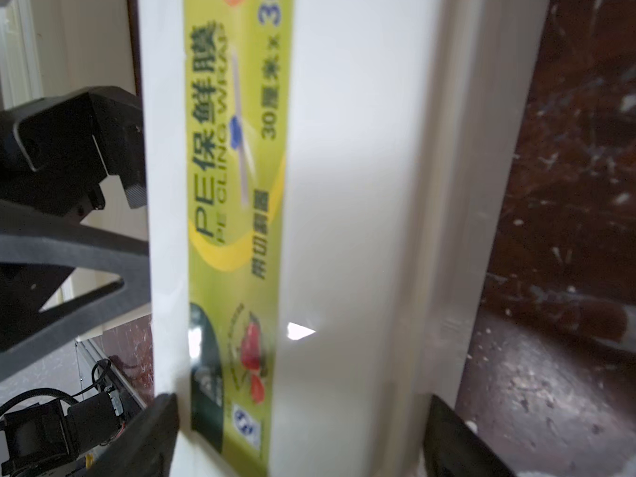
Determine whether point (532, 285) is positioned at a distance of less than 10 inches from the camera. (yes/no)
yes
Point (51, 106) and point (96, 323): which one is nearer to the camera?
point (96, 323)
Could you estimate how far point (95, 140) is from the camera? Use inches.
6.6
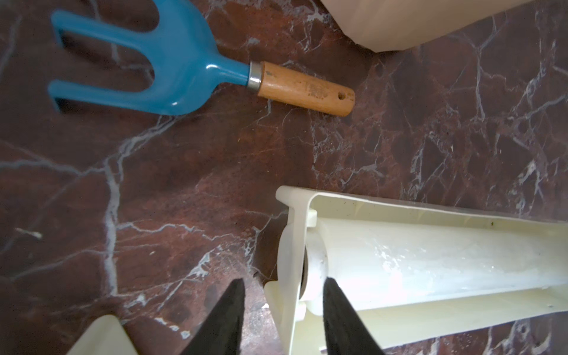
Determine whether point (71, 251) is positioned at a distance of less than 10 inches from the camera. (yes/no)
yes
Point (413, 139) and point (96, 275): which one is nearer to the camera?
point (96, 275)
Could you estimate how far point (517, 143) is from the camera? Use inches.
11.3
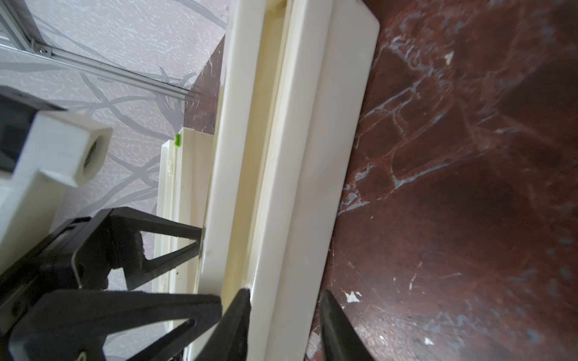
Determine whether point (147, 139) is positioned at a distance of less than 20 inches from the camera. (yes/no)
no
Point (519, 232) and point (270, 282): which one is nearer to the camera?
point (519, 232)
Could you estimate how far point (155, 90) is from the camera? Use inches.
28.4
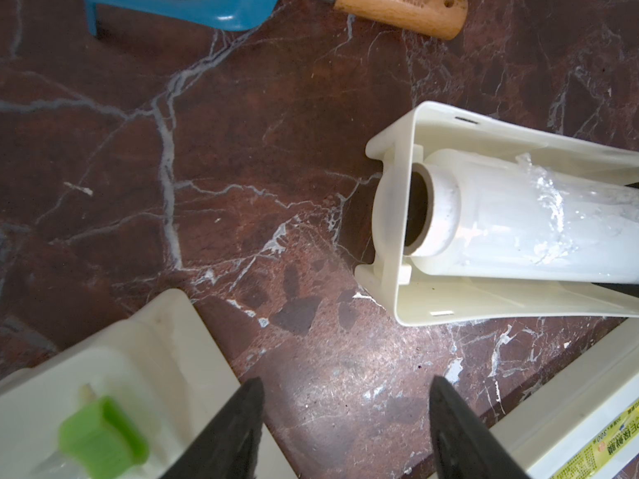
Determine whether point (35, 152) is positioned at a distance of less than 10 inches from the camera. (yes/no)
yes
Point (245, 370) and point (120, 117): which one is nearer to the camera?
point (120, 117)
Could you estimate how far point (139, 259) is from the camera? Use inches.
6.2
